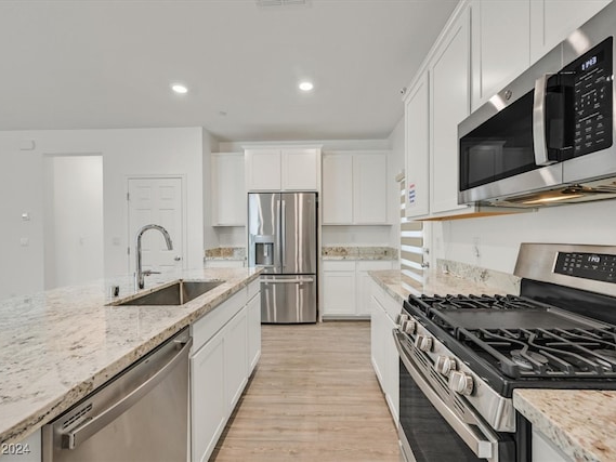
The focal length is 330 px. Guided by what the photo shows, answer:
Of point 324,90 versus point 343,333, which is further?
point 343,333

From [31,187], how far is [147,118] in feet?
6.79

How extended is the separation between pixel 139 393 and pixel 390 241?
14.0 feet

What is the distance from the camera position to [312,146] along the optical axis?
4609 millimetres

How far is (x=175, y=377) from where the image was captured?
1300mm

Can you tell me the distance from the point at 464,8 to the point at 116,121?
167 inches

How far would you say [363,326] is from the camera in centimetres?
434

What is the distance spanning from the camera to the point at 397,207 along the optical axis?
4337 millimetres

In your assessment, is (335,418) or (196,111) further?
(196,111)

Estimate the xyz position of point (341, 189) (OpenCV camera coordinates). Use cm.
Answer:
(50, -60, 476)

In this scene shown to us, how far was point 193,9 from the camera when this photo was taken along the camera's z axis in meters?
2.15

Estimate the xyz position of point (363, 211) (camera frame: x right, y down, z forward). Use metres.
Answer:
(0.82, -0.29, 4.77)

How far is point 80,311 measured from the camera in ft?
4.77

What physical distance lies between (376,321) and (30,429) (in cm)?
215

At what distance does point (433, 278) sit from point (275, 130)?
126 inches

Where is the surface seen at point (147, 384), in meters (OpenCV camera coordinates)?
(-0.52, 0.50, 1.07)

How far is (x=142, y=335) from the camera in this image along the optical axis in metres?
1.10

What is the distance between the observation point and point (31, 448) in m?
0.70

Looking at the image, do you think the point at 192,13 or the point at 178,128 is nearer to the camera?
the point at 192,13

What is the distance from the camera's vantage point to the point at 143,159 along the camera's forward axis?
15.0ft

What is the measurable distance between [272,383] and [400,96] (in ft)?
10.2

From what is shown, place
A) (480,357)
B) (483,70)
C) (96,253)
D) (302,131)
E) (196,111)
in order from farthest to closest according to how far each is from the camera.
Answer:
(96,253) > (302,131) > (196,111) > (483,70) > (480,357)

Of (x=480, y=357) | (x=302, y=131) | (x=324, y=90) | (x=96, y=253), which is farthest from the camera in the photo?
(x=96, y=253)
